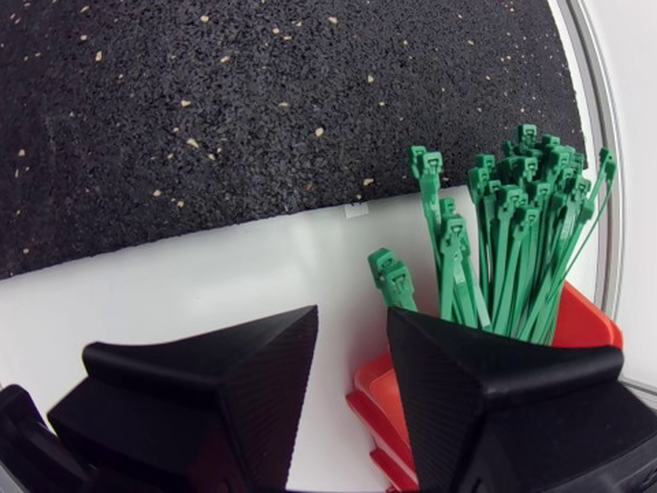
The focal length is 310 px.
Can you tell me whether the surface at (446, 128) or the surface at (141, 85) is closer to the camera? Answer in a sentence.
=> For the surface at (446, 128) versus the surface at (141, 85), closer to the camera is the surface at (141, 85).
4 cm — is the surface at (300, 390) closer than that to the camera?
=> No
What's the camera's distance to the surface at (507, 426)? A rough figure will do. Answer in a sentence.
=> The z-distance from the camera to the surface at (507, 426) is 3 cm.
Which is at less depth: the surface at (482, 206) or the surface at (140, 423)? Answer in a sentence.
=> In the comparison between the surface at (482, 206) and the surface at (140, 423), the closer to the camera is the surface at (140, 423).
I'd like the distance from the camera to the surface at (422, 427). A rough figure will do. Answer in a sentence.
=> From the lens, the surface at (422, 427) is about 7 cm away.
